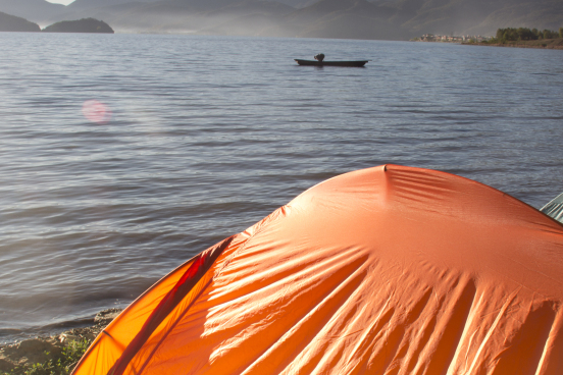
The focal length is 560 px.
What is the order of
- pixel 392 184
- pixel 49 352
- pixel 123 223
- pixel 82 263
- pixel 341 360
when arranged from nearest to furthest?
pixel 341 360 → pixel 392 184 → pixel 49 352 → pixel 82 263 → pixel 123 223

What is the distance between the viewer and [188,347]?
11.1 ft

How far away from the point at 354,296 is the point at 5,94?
116 ft

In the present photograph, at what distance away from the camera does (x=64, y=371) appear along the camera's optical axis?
569 cm

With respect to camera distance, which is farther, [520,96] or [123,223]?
[520,96]

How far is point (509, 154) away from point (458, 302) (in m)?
17.4

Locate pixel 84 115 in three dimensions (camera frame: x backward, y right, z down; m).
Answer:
(-26.23, -8.89, -3.19)

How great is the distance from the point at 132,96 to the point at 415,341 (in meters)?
33.5

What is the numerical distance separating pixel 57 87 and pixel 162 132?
19.9 m

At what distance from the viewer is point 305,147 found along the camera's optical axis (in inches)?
785

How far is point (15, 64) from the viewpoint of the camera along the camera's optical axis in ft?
195

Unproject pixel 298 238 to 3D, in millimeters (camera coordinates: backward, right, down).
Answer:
(-3602, 111, 335)

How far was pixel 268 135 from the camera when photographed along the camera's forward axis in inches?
874

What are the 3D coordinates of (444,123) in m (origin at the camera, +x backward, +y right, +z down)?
(-25.54, 7.37, -2.84)

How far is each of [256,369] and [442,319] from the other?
3.39 feet

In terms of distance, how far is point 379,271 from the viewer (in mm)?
3132

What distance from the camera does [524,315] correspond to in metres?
2.73

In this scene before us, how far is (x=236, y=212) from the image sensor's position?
40.7 feet

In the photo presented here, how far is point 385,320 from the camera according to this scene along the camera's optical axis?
2.92m

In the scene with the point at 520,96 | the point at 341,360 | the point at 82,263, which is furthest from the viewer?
the point at 520,96

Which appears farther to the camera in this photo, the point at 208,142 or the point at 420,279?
the point at 208,142

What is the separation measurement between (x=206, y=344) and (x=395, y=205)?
56.7 inches
